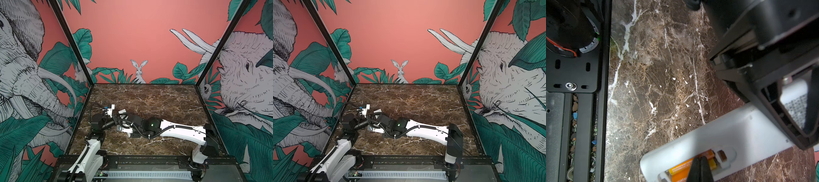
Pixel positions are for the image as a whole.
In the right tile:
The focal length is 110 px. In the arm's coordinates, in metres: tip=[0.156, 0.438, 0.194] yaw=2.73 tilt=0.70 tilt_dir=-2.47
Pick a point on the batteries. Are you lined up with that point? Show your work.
Batteries: pixel (679, 179)
Where the gripper would land if it went straight down: (668, 133)
Error right in the image ≈ -0.013 m (as if seen from straight overhead; perspective puts the point's pixel right of the landing spot)
Error up in the image ≈ -0.015 m
Image right, in the arm's axes = (cos(yaw), sin(yaw)) = (cos(2.73), sin(2.73)) = (-0.916, 0.400)
Image up, in the arm's axes = (-sin(yaw), cos(yaw)) = (-0.400, -0.916)
Move = error right × image right + error up × image up = -0.013 × (-0.916, 0.400) + (-0.015) × (-0.400, -0.916) = (0.018, 0.009) m
Target = tip + move = (0.156, 0.438) + (0.018, 0.009) = (0.174, 0.447) m
Length of the move = √(0.018² + 0.009²) = 0.02012 m
Lined up (within 0.02 m)? 0.02012 ≥ 0.02, so no
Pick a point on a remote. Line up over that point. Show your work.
Remote: pixel (739, 130)
Where the gripper would land if it went straight down: (668, 133)
Error right in the image ≈ 0.030 m
Error up in the image ≈ 0.025 m
Image right, in the arm's axes = (cos(yaw), sin(yaw)) = (cos(2.73), sin(2.73)) = (-0.916, 0.400)
Image up, in the arm's axes = (-sin(yaw), cos(yaw)) = (-0.400, -0.916)
Move = error right × image right + error up × image up = 0.030 × (-0.916, 0.400) + 0.025 × (-0.400, -0.916) = (-0.037, -0.011) m
Target = tip + move = (0.156, 0.438) + (-0.037, -0.011) = (0.119, 0.427) m
Length of the move = √((-0.037)² + (-0.011)²) = 0.039 m
Already lined up (within 0.02 m)? 0.039 ≥ 0.02, so no
